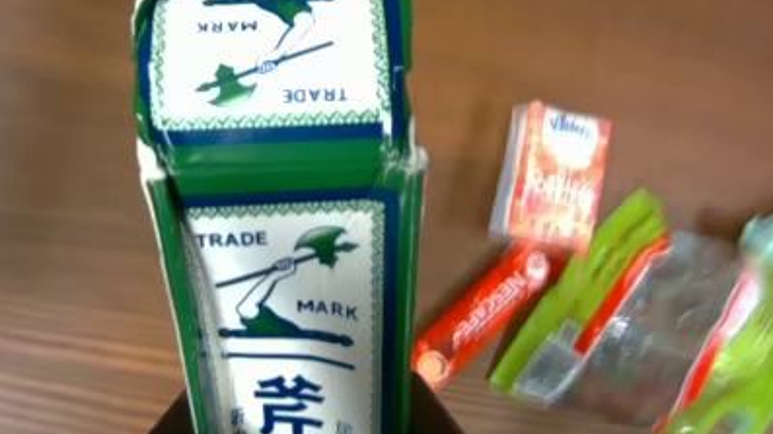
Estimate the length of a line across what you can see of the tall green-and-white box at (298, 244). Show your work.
Actual span ≈ 2.6 cm
Edge pixels: (160, 253), (416, 238)
Span in pixels = √((416 - 160)² + (253 - 238)²) = 256 px
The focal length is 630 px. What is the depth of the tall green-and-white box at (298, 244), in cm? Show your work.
Depth = focal length · actual span / span in pixels = 630 · 2.6 / 256 = 6.4 cm
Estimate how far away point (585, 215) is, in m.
0.344
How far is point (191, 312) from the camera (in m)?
0.067
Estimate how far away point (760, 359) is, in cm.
35.6
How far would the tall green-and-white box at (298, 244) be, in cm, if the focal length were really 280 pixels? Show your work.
Depth = focal length · actual span / span in pixels = 280 · 2.6 / 256 = 2.8 cm
